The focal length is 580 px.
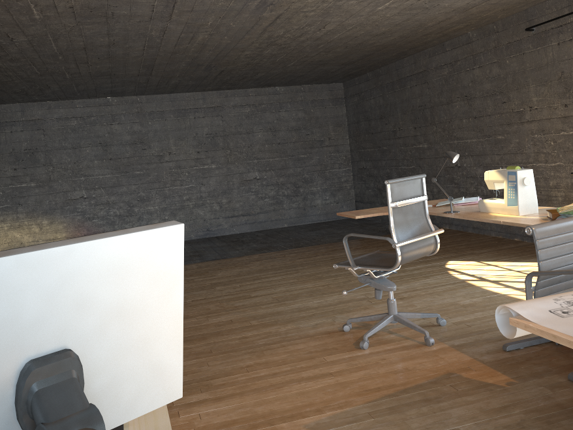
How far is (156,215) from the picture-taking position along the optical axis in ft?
33.0

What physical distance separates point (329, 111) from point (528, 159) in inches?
200

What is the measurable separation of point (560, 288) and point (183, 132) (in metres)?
8.45

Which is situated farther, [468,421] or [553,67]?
[553,67]

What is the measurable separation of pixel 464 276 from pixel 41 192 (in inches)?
280

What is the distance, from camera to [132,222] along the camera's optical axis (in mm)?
9953

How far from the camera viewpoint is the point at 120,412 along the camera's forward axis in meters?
0.96

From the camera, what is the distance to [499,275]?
16.8ft

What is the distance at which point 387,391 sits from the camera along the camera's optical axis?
300cm

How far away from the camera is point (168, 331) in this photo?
996 mm

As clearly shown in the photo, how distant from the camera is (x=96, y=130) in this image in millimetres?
9664

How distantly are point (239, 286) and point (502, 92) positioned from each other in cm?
368

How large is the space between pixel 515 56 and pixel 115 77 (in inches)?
199

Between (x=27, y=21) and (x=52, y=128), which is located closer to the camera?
(x=27, y=21)

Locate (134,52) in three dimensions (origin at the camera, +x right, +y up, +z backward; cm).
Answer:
(-167, 177, -614)

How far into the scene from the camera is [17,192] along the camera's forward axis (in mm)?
9393

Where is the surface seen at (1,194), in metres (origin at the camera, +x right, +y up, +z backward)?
(-4.61, 0.34, -9.33)

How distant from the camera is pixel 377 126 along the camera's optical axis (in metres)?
9.69

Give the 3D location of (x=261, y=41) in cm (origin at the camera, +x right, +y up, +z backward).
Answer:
(-28, 192, -622)

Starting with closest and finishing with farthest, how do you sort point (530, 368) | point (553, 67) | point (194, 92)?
point (530, 368) → point (553, 67) → point (194, 92)

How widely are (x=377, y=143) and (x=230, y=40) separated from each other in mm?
4388

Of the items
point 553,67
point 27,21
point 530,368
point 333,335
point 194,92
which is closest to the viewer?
point 530,368
